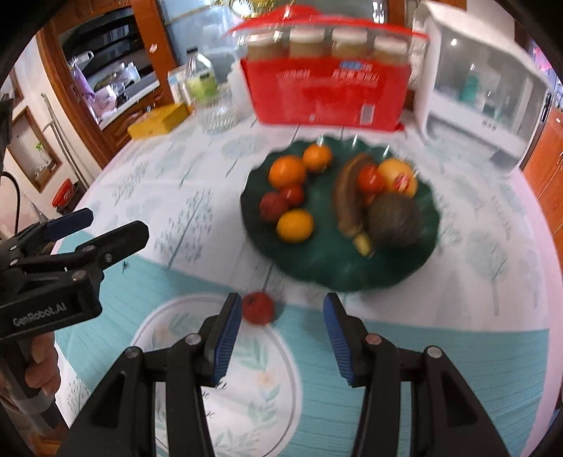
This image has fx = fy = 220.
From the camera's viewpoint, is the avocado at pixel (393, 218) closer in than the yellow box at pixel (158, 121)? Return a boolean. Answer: True
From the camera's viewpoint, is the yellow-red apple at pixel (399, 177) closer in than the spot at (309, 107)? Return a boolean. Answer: True
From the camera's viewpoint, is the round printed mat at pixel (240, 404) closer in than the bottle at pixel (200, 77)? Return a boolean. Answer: True
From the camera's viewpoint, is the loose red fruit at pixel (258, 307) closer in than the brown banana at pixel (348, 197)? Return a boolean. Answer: True
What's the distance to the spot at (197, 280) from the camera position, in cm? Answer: 22.8 centimetres from the camera.
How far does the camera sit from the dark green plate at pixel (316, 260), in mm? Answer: 215 millimetres, roughly.
